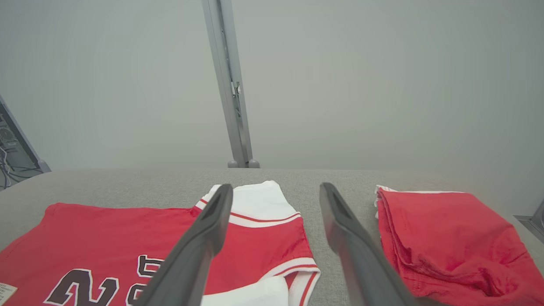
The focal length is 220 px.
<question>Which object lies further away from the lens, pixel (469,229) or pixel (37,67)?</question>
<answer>The more distant is pixel (37,67).</answer>
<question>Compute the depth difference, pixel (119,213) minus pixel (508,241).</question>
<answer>0.127 meters farther.</answer>
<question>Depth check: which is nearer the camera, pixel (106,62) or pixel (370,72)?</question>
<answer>Pixel (370,72) is nearer.</answer>
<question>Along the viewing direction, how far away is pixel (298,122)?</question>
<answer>Roughly 0.675 meters.</answer>
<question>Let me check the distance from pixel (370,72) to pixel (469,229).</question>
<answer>The distance is about 0.470 meters.</answer>
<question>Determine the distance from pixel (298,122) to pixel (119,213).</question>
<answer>The distance is about 0.506 meters.</answer>
